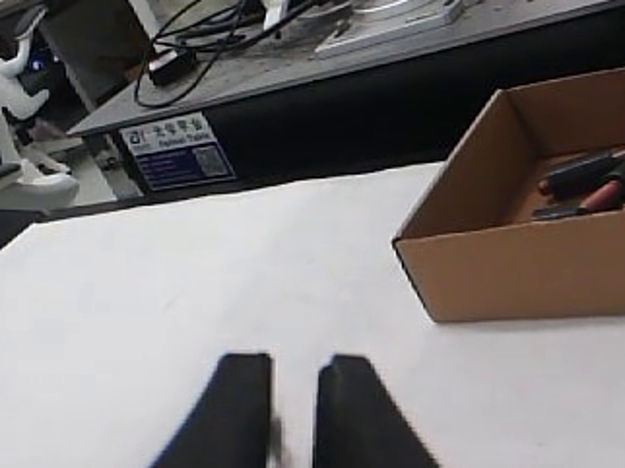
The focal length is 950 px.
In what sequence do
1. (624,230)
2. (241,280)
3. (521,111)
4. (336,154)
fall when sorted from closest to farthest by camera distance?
1. (624,230)
2. (521,111)
3. (241,280)
4. (336,154)

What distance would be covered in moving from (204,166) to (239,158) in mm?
39

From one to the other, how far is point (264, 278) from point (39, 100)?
2175 millimetres

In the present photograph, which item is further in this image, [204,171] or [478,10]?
[204,171]

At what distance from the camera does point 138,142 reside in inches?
31.83

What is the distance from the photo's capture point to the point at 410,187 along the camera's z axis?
614mm

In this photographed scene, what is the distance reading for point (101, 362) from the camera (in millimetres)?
604

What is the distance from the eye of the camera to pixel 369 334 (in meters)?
0.48

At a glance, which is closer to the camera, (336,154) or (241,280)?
(241,280)

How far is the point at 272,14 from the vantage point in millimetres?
825

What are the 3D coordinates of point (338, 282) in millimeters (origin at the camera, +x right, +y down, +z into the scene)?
(15, 28, 549)

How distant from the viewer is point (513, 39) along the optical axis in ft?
1.99

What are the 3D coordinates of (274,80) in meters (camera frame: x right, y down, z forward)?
(-0.029, -0.116, 0.714)

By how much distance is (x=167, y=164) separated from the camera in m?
0.81

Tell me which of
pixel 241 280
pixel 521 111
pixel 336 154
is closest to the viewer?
pixel 521 111

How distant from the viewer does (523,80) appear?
619 mm

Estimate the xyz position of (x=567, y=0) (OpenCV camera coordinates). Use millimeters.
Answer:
(159, -145, 589)

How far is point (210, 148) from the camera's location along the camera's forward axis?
775 millimetres

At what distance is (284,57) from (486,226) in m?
0.32

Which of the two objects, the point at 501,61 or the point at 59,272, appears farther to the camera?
the point at 59,272

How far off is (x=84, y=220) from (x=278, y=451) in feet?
1.64

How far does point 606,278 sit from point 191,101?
1.463 ft

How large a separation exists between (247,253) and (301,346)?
0.15 metres
